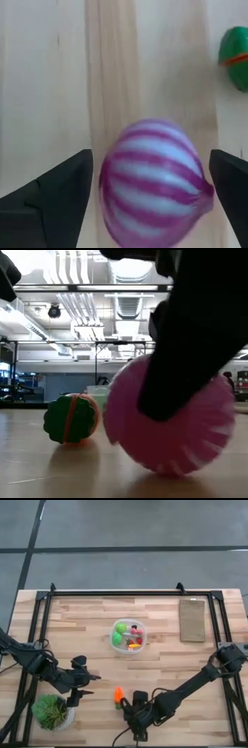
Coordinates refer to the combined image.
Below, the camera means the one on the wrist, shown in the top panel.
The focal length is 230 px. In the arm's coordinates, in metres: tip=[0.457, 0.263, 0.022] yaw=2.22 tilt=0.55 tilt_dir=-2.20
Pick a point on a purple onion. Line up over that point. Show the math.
Purple onion: at (152, 184)
Going straight down, the gripper lands at: (158, 160)
Error right in the image ≈ 0.000 m
Error up in the image ≈ -0.009 m
Image right, in the arm's axes = (cos(yaw), sin(yaw)) = (cos(2.22), sin(2.22)) = (-0.605, 0.797)
Image up, in the arm's axes = (-sin(yaw), cos(yaw)) = (-0.797, -0.605)
Move = error right × image right + error up × image up = 0.000 × (-0.605, 0.797) + (-0.009) × (-0.797, -0.605) = (0.007, 0.005) m
Target = tip + move = (0.457, 0.263) + (0.007, 0.005) = (0.464, 0.268) m
Distance to move = √(0.007² + 0.005²) = 0.009 m
Lined up to begin with (within 0.02 m)? 0.009 < 0.02, so yes
